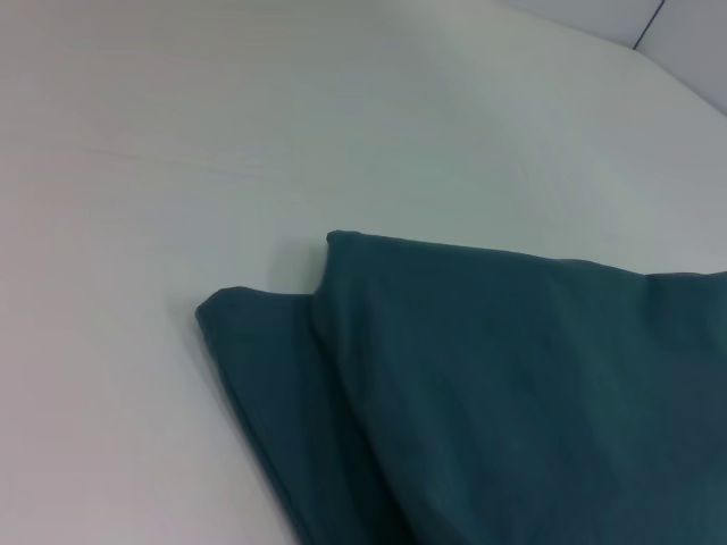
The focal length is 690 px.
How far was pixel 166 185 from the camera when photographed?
34.7 centimetres

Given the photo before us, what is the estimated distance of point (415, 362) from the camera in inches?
11.98

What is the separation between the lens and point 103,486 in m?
0.213

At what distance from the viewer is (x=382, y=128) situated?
0.505m

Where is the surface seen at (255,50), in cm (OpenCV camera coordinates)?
(-7.7, -17.3, 52.9)

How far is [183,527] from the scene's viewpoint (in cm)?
21.3

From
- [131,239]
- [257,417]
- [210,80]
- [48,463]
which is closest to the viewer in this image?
[48,463]

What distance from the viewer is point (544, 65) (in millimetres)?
845

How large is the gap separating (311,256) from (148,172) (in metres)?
0.093

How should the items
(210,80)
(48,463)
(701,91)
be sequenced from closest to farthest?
(48,463)
(210,80)
(701,91)

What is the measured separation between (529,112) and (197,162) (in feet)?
1.327

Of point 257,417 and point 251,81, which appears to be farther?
point 251,81

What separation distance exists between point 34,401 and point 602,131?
639 millimetres

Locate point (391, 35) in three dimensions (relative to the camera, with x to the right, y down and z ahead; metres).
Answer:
(0.035, -0.244, 0.699)

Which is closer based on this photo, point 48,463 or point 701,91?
point 48,463

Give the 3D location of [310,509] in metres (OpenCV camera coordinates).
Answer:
(-0.015, 0.078, 0.233)

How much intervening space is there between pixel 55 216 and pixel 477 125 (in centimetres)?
38.7

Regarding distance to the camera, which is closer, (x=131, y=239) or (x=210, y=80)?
(x=131, y=239)

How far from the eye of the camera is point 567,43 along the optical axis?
3.247 feet

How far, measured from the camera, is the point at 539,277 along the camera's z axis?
1.348 ft

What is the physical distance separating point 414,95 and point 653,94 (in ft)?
1.679

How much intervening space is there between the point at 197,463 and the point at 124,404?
3.3 centimetres

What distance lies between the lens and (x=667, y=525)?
0.285 metres
